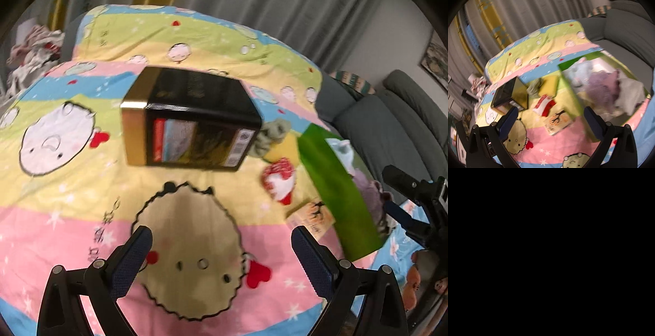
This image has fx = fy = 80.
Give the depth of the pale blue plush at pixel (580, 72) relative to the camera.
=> Approximately 21.5 centimetres.
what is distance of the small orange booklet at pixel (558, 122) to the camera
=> Approximately 19.1 centimetres.
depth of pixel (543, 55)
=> Approximately 57.6 centimetres.
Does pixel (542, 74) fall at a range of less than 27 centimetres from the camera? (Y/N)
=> N.
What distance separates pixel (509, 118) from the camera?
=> Approximately 8.0 centimetres.
